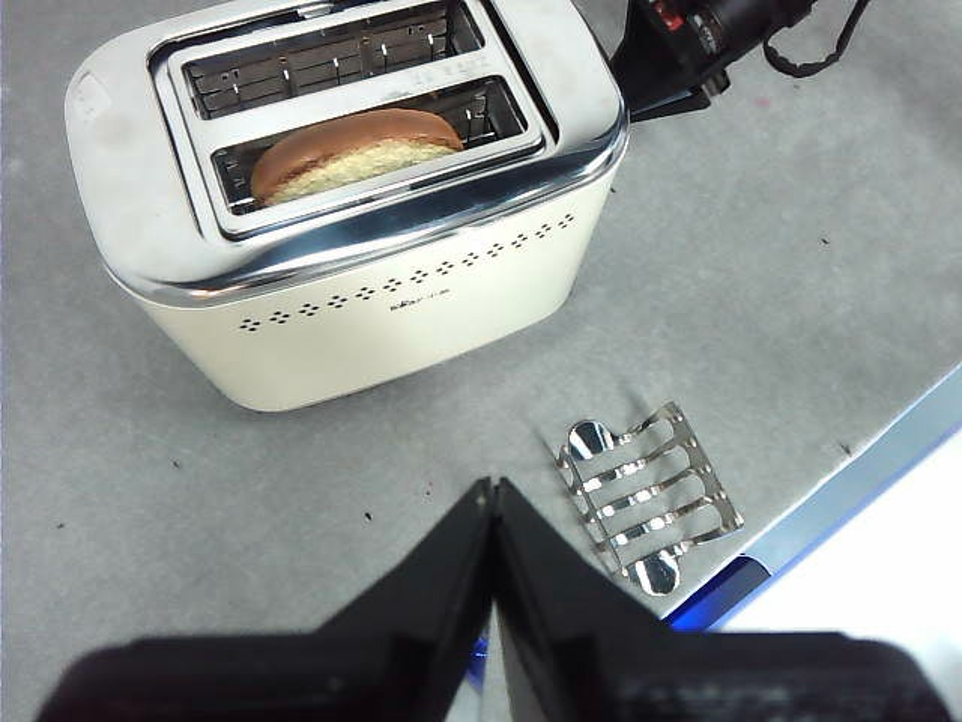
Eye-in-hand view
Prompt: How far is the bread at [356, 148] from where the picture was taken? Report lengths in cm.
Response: 30.5 cm.

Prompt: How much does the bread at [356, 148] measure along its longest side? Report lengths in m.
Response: 0.093 m.

